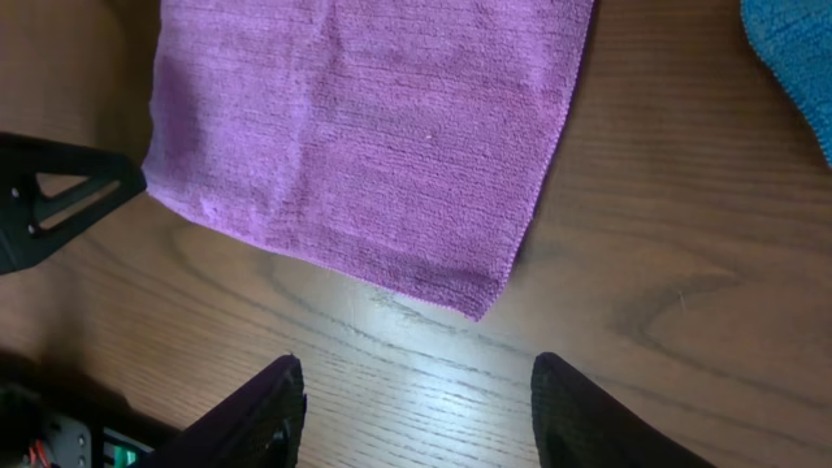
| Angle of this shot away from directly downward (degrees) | 21° |
